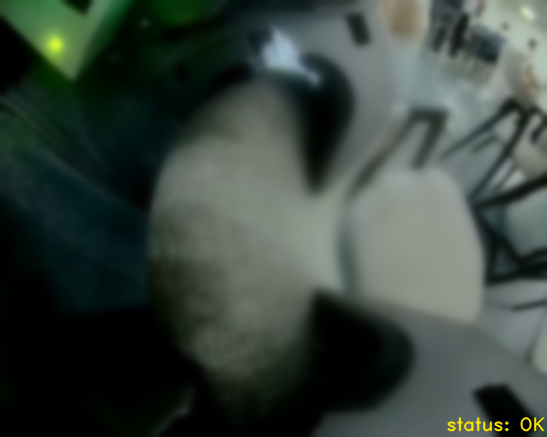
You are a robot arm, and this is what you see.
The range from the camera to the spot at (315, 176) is 3.5 in.
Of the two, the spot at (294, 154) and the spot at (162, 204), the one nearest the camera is the spot at (162, 204).
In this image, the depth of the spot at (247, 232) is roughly 2.3 in.
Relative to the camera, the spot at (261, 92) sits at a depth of 2.4 in.
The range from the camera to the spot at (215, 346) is 1.8 in.
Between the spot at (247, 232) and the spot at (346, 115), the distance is 2.4 in.
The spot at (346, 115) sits 2.2 in from the camera.
